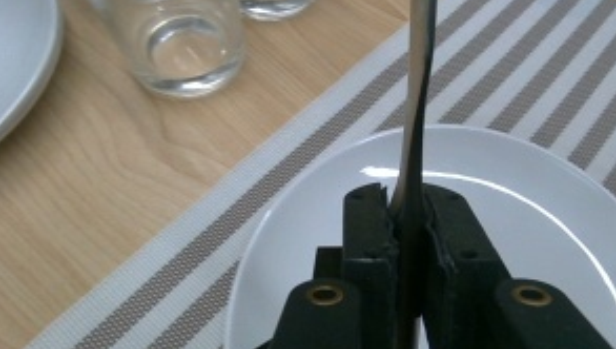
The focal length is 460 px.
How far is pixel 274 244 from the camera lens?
20.4 centimetres

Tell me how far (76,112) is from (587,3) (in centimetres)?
32.8

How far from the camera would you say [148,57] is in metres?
0.234

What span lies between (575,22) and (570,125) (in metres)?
0.087

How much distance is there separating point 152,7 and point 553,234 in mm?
210

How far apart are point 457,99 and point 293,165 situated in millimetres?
103

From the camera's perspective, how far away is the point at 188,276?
213mm

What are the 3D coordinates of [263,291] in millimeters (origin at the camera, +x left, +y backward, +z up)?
(18, -196, -50)

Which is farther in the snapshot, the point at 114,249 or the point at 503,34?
the point at 503,34

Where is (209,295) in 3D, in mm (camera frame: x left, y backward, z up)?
(43, -208, -54)

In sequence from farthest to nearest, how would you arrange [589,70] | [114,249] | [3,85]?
1. [589,70]
2. [3,85]
3. [114,249]

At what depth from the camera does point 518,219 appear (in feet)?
0.705

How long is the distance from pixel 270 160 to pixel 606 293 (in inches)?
6.91

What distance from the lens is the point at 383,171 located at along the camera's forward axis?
0.225 meters

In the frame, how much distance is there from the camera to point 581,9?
0.968ft

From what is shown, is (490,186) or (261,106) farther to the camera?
(261,106)

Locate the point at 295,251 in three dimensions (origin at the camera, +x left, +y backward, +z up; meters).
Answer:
(0.005, -0.207, -0.035)

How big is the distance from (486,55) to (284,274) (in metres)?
0.184

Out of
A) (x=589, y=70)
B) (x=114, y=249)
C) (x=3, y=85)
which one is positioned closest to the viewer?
(x=114, y=249)

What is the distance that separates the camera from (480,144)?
0.737 feet

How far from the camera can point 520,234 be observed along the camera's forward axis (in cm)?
21.2

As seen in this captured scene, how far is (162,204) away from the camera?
0.758 ft

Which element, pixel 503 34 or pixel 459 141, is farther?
pixel 503 34
